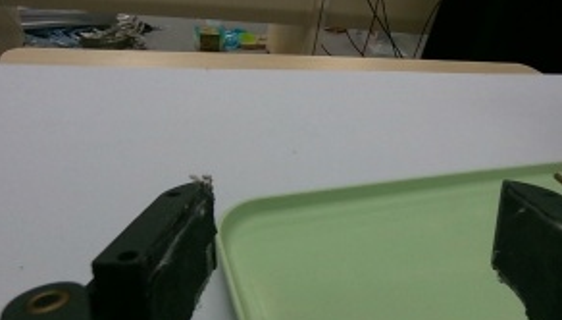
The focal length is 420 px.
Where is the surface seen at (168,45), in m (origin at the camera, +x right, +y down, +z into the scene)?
(-0.607, -0.623, 2.380)

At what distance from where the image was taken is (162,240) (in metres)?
0.075

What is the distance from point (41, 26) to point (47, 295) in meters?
2.592

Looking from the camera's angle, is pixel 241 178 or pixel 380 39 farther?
pixel 380 39

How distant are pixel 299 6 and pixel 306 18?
2.54 inches

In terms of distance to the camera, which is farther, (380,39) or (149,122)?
(380,39)

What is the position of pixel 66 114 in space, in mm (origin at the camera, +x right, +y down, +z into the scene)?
(-170, -36, 352)

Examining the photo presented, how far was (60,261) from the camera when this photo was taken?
232 millimetres

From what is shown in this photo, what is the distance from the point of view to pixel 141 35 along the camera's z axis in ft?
8.039

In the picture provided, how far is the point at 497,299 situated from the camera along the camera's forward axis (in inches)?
9.31

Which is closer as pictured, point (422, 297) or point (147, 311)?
point (147, 311)

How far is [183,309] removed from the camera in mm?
81

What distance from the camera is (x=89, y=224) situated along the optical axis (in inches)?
10.09

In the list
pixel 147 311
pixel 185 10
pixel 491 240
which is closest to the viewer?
pixel 147 311

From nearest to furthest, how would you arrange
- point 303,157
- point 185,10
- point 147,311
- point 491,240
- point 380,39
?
1. point 147,311
2. point 491,240
3. point 303,157
4. point 185,10
5. point 380,39

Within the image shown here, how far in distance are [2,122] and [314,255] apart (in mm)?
256

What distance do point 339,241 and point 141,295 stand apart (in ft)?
0.678

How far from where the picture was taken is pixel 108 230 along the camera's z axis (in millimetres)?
254

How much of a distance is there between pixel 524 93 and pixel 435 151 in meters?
0.268

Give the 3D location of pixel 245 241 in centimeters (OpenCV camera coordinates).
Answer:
(-2.1, 5.0, 25.6)

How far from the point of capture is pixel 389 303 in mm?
228

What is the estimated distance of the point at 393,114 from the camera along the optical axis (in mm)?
430

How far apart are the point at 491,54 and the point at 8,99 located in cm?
135.6
